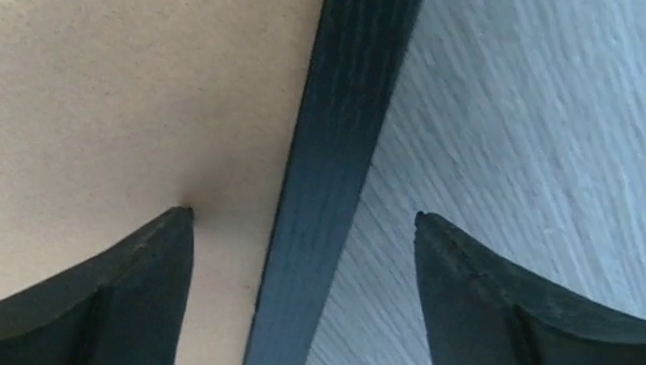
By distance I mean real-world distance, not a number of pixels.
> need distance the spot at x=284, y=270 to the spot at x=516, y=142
8.5 centimetres
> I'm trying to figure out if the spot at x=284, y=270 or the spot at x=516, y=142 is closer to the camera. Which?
the spot at x=516, y=142
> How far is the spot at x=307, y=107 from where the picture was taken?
15.0 centimetres
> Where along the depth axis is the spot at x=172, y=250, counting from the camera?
12.5 centimetres
